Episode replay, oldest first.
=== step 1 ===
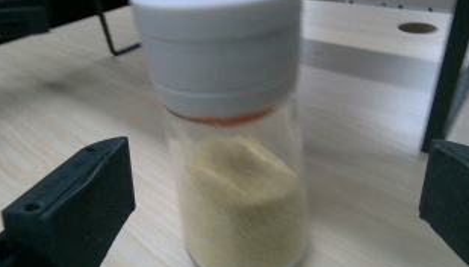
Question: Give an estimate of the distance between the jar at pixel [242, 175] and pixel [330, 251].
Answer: Approximately 102mm.

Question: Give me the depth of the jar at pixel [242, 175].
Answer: Its depth is about 174mm.

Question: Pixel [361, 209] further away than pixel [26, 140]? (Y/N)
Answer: N

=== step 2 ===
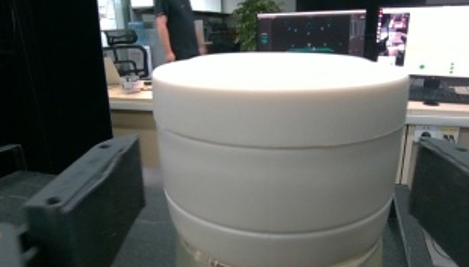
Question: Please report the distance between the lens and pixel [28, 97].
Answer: Depth: 1248mm.

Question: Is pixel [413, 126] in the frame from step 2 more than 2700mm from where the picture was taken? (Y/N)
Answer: N

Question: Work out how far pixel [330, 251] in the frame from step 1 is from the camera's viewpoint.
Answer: The depth is 228mm.

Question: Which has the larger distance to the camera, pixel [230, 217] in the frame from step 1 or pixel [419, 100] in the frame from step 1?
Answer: Pixel [419, 100] in the frame from step 1 sits farther back.

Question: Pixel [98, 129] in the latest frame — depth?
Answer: About 1368mm from the camera.

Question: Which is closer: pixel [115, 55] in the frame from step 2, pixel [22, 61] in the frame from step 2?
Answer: Pixel [22, 61] in the frame from step 2.

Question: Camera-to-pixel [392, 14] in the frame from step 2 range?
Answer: It's about 1595mm away.

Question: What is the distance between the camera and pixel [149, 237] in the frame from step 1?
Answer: 252mm, roughly.

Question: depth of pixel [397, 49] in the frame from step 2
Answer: About 1626mm.

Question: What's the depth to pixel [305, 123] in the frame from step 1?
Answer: Depth: 359mm.

